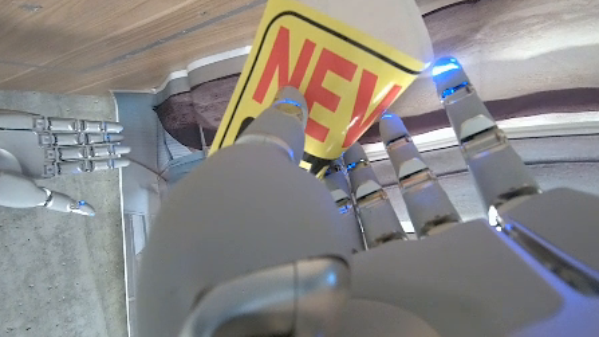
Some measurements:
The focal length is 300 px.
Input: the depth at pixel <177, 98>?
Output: Approximately 85.7 cm.
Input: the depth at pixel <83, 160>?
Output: Approximately 49.5 cm.
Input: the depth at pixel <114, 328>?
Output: Approximately 97.7 cm.
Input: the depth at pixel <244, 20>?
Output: Approximately 57.3 cm.
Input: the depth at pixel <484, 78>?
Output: Approximately 47.9 cm.
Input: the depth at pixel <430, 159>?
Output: Approximately 55.1 cm.
